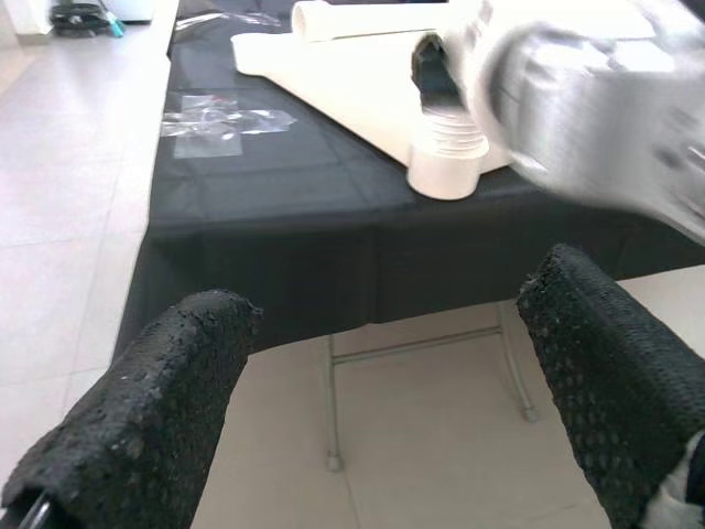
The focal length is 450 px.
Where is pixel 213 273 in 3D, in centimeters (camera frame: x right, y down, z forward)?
(-9.7, 0.5, 30.0)

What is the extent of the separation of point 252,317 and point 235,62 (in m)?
0.564

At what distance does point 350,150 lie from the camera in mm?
395

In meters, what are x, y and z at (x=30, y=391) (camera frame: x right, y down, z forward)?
(-0.722, 0.276, 0.980)

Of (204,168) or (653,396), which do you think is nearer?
(653,396)

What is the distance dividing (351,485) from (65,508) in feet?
2.979

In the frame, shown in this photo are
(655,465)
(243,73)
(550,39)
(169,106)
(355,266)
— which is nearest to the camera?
(655,465)

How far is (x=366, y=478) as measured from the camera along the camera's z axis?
2.889 ft

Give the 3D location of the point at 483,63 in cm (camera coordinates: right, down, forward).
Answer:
(4.9, -8.0, 17.5)

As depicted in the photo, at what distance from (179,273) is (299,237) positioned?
3.23 inches

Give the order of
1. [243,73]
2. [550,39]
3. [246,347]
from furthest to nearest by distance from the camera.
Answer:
1. [243,73]
2. [550,39]
3. [246,347]

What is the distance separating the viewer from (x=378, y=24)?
1.849 feet

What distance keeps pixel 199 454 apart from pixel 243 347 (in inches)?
1.06

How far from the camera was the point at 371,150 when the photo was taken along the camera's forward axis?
0.398 meters

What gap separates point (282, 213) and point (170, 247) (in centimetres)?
7.6

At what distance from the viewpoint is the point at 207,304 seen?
0.083m

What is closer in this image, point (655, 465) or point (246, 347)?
point (655, 465)

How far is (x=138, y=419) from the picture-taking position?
5.8 cm

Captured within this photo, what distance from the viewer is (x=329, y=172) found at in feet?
1.178

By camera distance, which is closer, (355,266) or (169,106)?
(355,266)

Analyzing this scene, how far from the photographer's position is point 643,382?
2.46 inches

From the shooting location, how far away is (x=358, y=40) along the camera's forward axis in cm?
56.0

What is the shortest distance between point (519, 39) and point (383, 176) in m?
0.204
